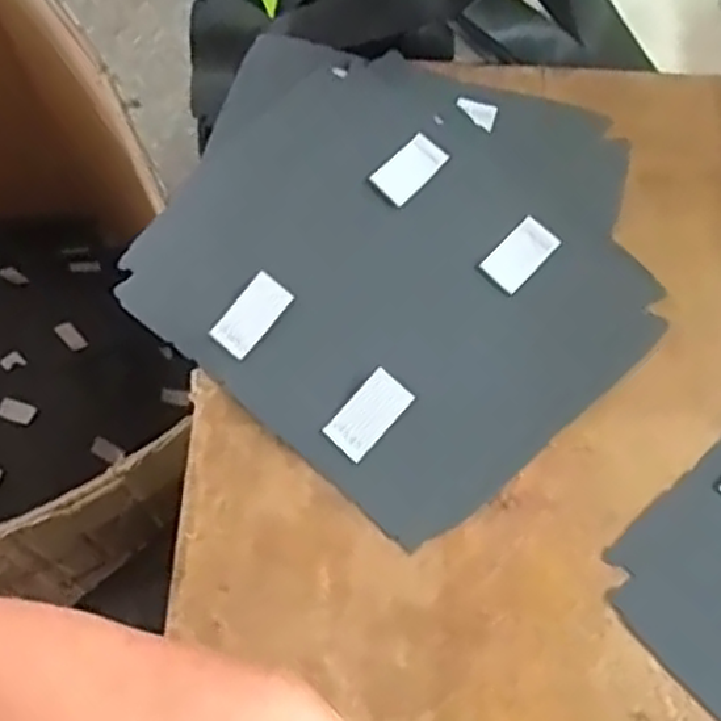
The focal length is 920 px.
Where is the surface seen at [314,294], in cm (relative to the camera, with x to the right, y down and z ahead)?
(-2.0, -2.9, 40.5)

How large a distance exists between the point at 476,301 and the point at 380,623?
0.145 meters

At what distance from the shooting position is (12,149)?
1.069 metres

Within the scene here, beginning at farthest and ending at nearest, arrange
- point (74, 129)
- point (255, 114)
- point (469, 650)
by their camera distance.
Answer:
point (74, 129) > point (255, 114) > point (469, 650)

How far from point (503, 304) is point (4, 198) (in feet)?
2.873

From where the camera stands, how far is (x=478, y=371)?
40.1cm

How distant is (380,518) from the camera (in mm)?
380

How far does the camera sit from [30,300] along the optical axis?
3.533 ft

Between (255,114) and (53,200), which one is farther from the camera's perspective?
(53,200)

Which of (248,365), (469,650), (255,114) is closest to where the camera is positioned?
(469,650)

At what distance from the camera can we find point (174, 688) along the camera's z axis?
0.697ft

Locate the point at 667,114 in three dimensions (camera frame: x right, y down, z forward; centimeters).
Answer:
(15.5, -12.4, 45.6)

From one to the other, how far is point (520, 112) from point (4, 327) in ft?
2.548

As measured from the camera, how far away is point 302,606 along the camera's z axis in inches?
14.63

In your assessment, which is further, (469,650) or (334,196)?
(334,196)

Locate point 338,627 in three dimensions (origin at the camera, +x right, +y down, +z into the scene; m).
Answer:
(-0.009, 0.105, 0.366)

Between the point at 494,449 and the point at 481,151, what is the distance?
149mm

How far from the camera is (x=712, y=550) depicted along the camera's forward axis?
1.242ft

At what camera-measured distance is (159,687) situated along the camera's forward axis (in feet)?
0.694

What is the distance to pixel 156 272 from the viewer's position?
42.5 centimetres

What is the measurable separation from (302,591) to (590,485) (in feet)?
0.418

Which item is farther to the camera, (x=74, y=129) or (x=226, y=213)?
(x=74, y=129)

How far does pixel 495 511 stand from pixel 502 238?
12.6 centimetres
